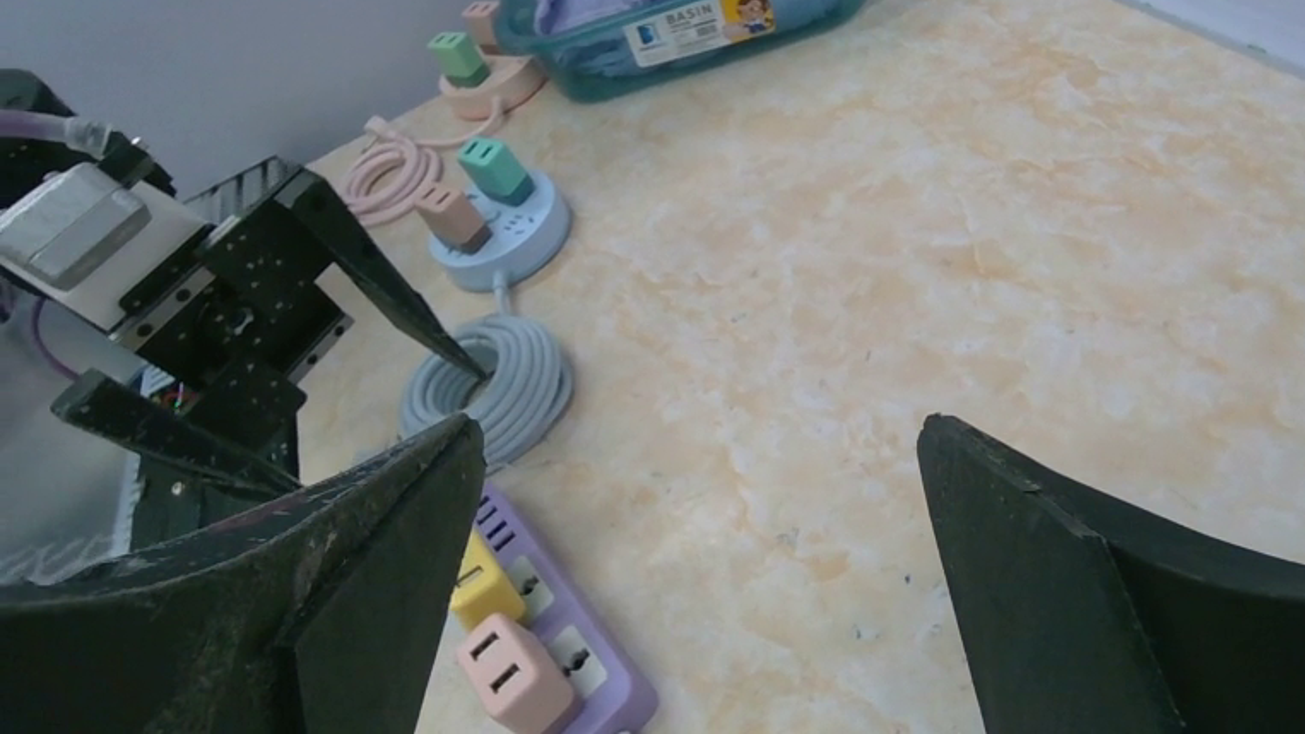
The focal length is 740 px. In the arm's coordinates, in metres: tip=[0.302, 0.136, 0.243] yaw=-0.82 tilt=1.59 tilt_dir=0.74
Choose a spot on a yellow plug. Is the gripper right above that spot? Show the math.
Yellow plug: pixel (486, 596)
Where the gripper would land: (845, 721)
Gap right in the image ≈ -0.144 m
Gap up in the image ≈ 0.042 m
Image right, in the arm's axes = (cos(yaw), sin(yaw)) = (cos(-0.82), sin(-0.82)) = (0.682, -0.731)
Image up, in the arm's axes = (-sin(yaw), cos(yaw)) = (0.731, 0.682)
Move = gap right · image right + gap up · image up = -0.144 · (0.682, -0.731) + 0.042 · (0.731, 0.682) = (-0.068, 0.134) m
Target = tip + move = (0.302, 0.136) + (-0.068, 0.134) = (0.234, 0.270) m
Distance to move = √((-0.068)² + 0.134²) = 0.150 m
Lined up (within 0.02 m)? 0.150 ≥ 0.02, so no
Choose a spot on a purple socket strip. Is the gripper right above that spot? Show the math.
Purple socket strip: pixel (621, 700)
Where the gripper would land: (845, 721)
Gap right in the image ≈ -0.094 m
Gap up in the image ≈ 0.008 m
Image right, in the arm's axes = (cos(yaw), sin(yaw)) = (cos(-0.82), sin(-0.82)) = (0.682, -0.731)
Image up, in the arm's axes = (-sin(yaw), cos(yaw)) = (0.731, 0.682)
Move = gap right · image right + gap up · image up = -0.094 · (0.682, -0.731) + 0.008 · (0.731, 0.682) = (-0.058, 0.074) m
Target = tip + move = (0.302, 0.136) + (-0.058, 0.074) = (0.244, 0.210) m
Distance to move = √((-0.058)² + 0.074²) = 0.094 m
Lined up (within 0.02 m)? 0.094 ≥ 0.02, so no
